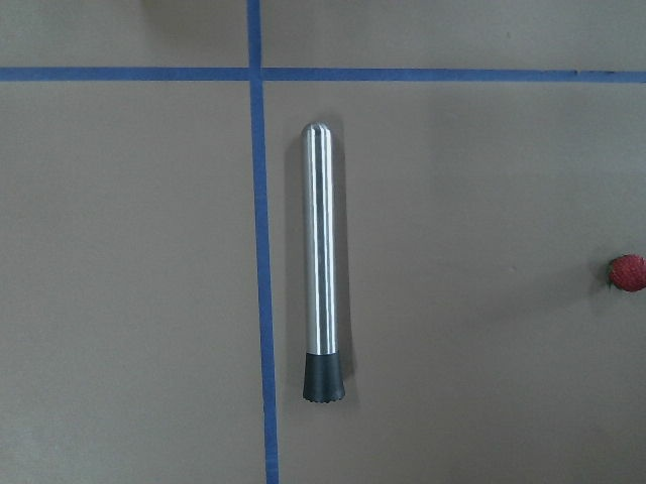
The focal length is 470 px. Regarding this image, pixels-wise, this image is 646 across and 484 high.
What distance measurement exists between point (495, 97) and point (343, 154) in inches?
5.30

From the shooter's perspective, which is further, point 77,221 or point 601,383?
point 601,383

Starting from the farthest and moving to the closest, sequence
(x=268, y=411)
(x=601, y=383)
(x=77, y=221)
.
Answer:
(x=601, y=383)
(x=268, y=411)
(x=77, y=221)

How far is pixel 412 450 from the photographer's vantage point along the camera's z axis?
385 mm

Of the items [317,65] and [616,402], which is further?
[616,402]

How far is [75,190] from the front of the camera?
1.122 feet

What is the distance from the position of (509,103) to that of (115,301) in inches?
13.67

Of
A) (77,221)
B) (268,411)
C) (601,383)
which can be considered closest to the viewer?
(77,221)

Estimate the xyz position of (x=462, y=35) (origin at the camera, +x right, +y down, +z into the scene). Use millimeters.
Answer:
(112, -168, 377)

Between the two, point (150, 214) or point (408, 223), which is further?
point (408, 223)

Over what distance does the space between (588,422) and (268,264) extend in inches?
12.18

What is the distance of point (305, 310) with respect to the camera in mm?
361

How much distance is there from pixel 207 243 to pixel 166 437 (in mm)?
151

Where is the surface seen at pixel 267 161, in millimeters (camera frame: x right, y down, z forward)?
(-43, -64, 360)

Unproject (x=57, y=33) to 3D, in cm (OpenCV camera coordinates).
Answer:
(-19.2, -15.2, 33.6)

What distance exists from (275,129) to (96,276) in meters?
0.172

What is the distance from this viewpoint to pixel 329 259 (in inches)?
13.94

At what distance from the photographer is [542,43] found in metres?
0.387

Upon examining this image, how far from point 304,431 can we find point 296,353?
63 millimetres

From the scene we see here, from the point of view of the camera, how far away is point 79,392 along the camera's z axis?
13.69 inches

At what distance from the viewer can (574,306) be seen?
15.75 inches

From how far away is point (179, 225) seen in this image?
0.353 m

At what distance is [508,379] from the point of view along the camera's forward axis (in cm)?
39.4
